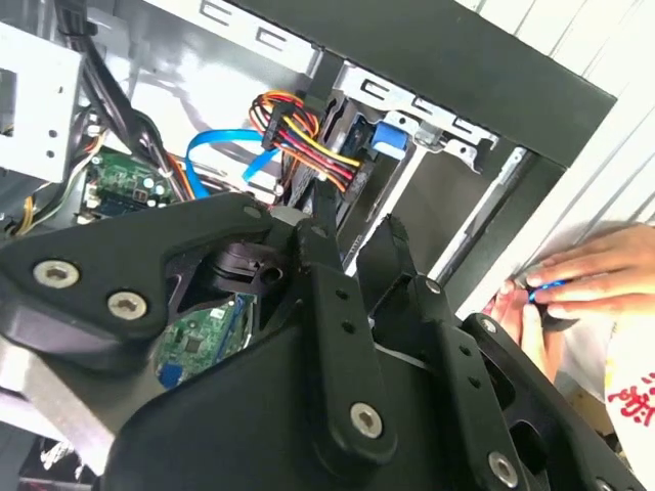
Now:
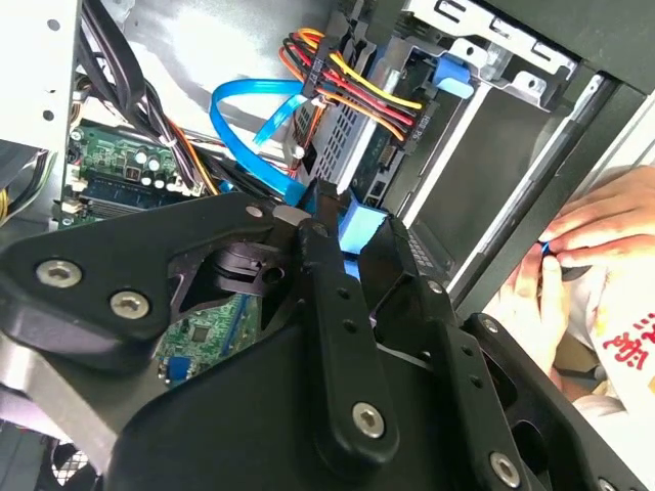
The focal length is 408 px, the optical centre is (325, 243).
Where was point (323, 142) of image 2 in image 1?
[296, 184]
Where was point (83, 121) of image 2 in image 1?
[103, 148]
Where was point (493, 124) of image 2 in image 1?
[454, 178]
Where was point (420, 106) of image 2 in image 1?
[358, 164]
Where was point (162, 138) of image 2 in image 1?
[160, 169]
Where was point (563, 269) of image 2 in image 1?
[550, 319]
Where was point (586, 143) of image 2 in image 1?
[513, 206]
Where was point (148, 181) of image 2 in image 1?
[153, 203]
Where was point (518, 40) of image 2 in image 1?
[439, 115]
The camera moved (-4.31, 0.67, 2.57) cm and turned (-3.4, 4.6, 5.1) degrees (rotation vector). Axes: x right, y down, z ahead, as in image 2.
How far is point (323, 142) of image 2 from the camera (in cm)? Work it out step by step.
Same point in image 1: (296, 184)
Lens distortion: small
Corrected for the turn = (296, 184) rotated by (3.4, -4.6, -5.1) degrees = (256, 163)
Shift in x = 256 − 323 = -67 px
Pixels from centre = 256 − 325 = -69 px
Depth = (focal length × move right − pixels from centre × move ahead) / shift = (408 × (-4.31) − (-69) × 2.57) / (-67) = (-1758.48 − (-177.33)) / (-67) = -1581.15 / (-67) = 23.6 cm
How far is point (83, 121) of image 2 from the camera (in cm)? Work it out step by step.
Same point in image 1: (103, 148)
Lens distortion: small
Corrected for the turn = (103, 148) rotated by (3.4, -4.6, -5.1) degrees = (45, 140)
Shift in x = 45 − 83 = -38 px
Pixels from centre = 45 − 325 = -280 px
Depth = (focal length × move right − pixels from centre × move ahead) / shift = (408 × (-4.31) − (-280) × 2.57) / (-38) = (-1758.48 − (-719.6)) / (-38) = -1038.88 / (-38) = 27.3 cm
